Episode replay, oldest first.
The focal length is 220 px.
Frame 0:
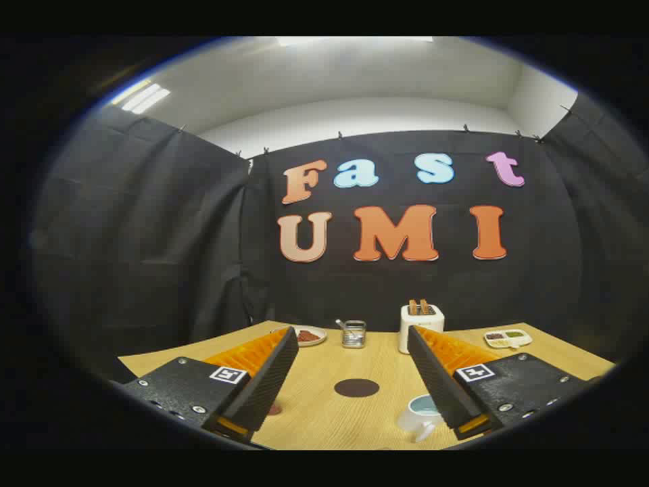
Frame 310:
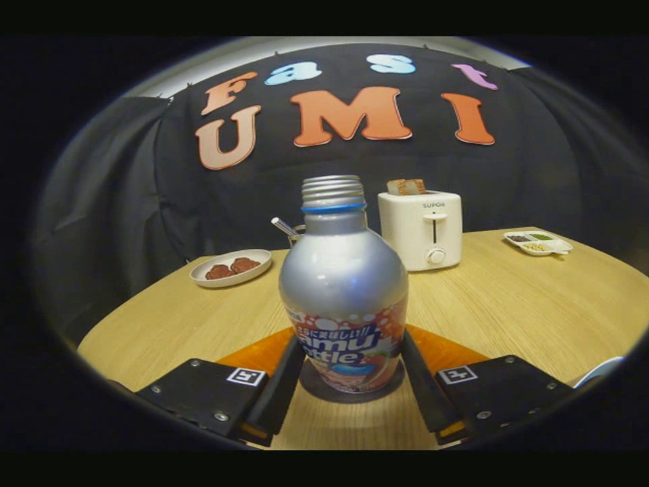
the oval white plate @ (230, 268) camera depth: 41.5 centimetres.
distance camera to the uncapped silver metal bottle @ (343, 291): 8.3 centimetres.
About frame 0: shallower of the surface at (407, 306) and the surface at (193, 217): The surface at (407, 306).
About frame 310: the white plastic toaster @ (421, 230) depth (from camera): 29.1 centimetres.
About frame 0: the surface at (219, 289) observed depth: 98.3 centimetres.
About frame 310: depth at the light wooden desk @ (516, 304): 16.0 centimetres.
